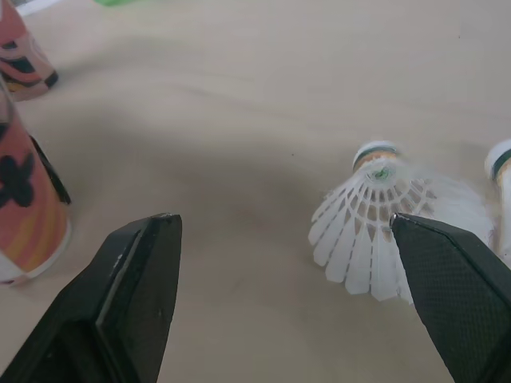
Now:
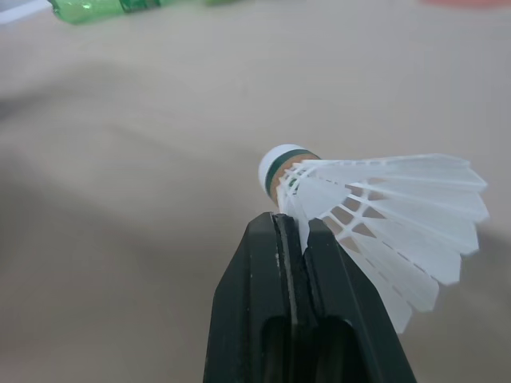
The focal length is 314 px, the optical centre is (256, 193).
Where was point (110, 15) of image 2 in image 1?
out of view
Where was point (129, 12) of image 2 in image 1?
out of view
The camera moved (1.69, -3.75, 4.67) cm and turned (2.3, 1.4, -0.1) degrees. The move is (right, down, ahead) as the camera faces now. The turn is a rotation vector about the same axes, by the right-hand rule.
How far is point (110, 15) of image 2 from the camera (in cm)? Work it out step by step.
In image 1: out of view, so can't triangulate
Estimated depth ≈ 50.2 cm
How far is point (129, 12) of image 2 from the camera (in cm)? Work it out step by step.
In image 1: out of view, so can't triangulate
Estimated depth ≈ 50.5 cm
